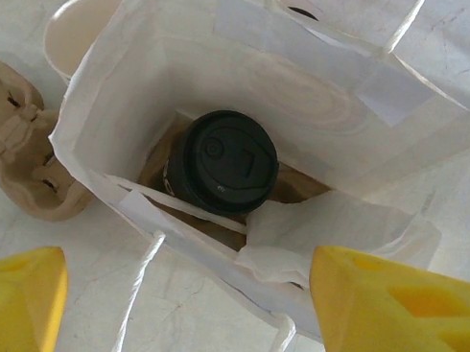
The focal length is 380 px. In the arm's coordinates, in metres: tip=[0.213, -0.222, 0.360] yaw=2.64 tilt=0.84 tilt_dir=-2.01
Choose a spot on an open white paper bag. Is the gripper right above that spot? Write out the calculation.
Open white paper bag: at (315, 76)
Spot straight below the gripper: (199, 270)
Error right in the image ≈ 0.076 m
Error up in the image ≈ 0.117 m
Image right, in the arm's axes = (cos(yaw), sin(yaw)) = (cos(2.64), sin(2.64)) = (-0.877, 0.481)
Image up, in the arm's axes = (-sin(yaw), cos(yaw)) = (-0.481, -0.877)
Move = error right · image right + error up · image up = 0.076 · (-0.877, 0.481) + 0.117 · (-0.481, -0.877) = (-0.123, -0.066) m
New position = tip + move = (0.213, -0.222) + (-0.123, -0.066) = (0.090, -0.288) m
Distance to move = √((-0.123)² + (-0.066)²) = 0.140 m
Lined up (within 0.02 m)? 0.140 ≥ 0.02, so no
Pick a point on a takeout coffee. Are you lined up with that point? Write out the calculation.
Takeout coffee: at (221, 161)
Spot straight below the gripper: (199, 270)
Error right in the image ≈ 0.016 m
Error up in the image ≈ 0.082 m
Image right, in the arm's axes = (cos(yaw), sin(yaw)) = (cos(2.64), sin(2.64)) = (-0.877, 0.481)
Image up, in the arm's axes = (-sin(yaw), cos(yaw)) = (-0.481, -0.877)
Move = error right · image right + error up · image up = 0.016 · (-0.877, 0.481) + 0.082 · (-0.481, -0.877) = (-0.053, -0.064) m
New position = tip + move = (0.213, -0.222) + (-0.053, -0.064) = (0.160, -0.286) m
Distance to move = √((-0.053)² + (-0.064)²) = 0.083 m
Lined up (within 0.02 m)? 0.083 ≥ 0.02, so no
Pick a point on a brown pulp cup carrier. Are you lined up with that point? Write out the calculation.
Brown pulp cup carrier: at (7, 143)
Spot straight below the gripper: (199, 270)
Error right in the image ≈ -0.212 m
Error up in the image ≈ 0.131 m
Image right, in the arm's axes = (cos(yaw), sin(yaw)) = (cos(2.64), sin(2.64)) = (-0.877, 0.481)
Image up, in the arm's axes = (-sin(yaw), cos(yaw)) = (-0.481, -0.877)
Move = error right · image right + error up · image up = -0.212 · (-0.877, 0.481) + 0.131 · (-0.481, -0.877) = (0.123, -0.217) m
New position = tip + move = (0.213, -0.222) + (0.123, -0.217) = (0.336, -0.439) m
Distance to move = √(0.123² + (-0.217)²) = 0.249 m
Lined up (within 0.02 m)? 0.249 ≥ 0.02, so no
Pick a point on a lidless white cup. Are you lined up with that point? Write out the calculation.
Lidless white cup: at (81, 32)
Spot straight below the gripper: (199, 270)
Error right in the image ≈ -0.108 m
Error up in the image ≈ 0.205 m
Image right, in the arm's axes = (cos(yaw), sin(yaw)) = (cos(2.64), sin(2.64)) = (-0.877, 0.481)
Image up, in the arm's axes = (-sin(yaw), cos(yaw)) = (-0.481, -0.877)
Move = error right · image right + error up · image up = -0.108 · (-0.877, 0.481) + 0.205 · (-0.481, -0.877) = (-0.004, -0.232) m
New position = tip + move = (0.213, -0.222) + (-0.004, -0.232) = (0.209, -0.454) m
Distance to move = √((-0.004)² + (-0.232)²) = 0.232 m
Lined up (within 0.02 m)? 0.232 ≥ 0.02, so no
